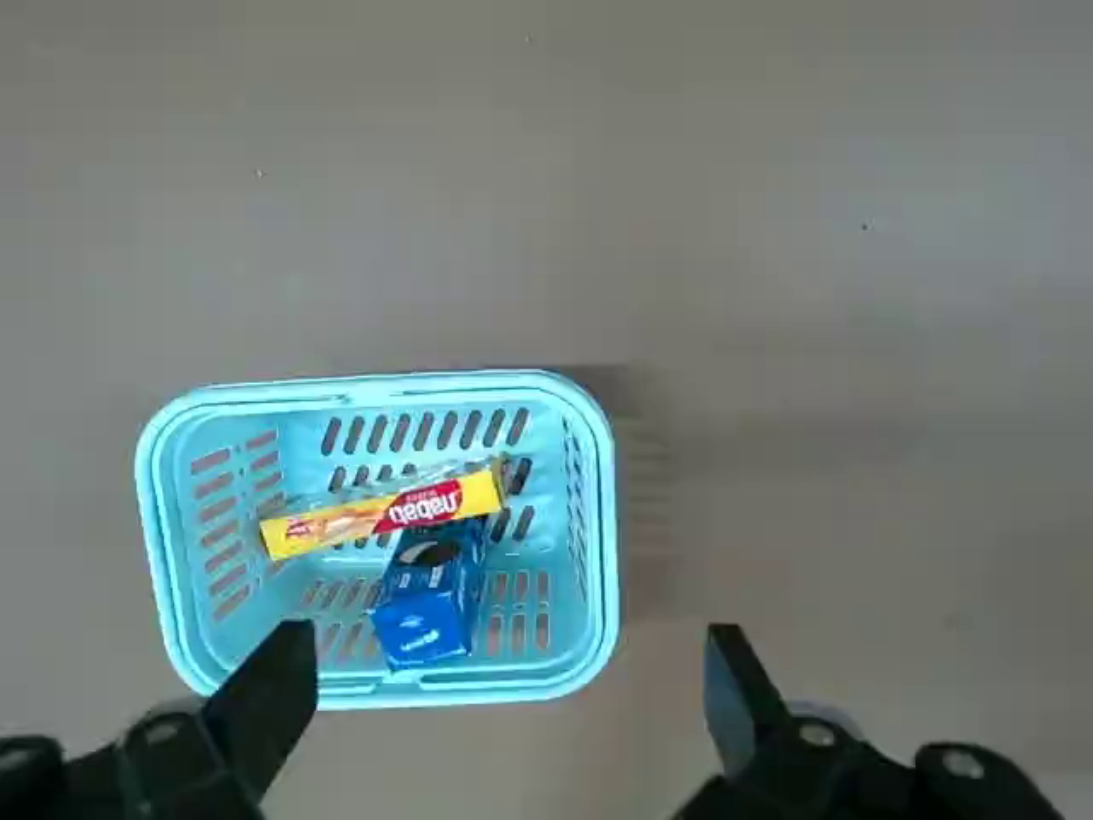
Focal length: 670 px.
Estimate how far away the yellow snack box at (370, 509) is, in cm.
54.5
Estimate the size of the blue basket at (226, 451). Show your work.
True size ≈ 32.0 cm
Opposite edges: (147, 553), (615, 530)
Size in pixels = √((615 − 147)² + (553 − 530)²) = 469 px
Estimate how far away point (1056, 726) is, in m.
0.672
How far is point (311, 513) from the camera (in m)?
0.536
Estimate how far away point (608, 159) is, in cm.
57.7
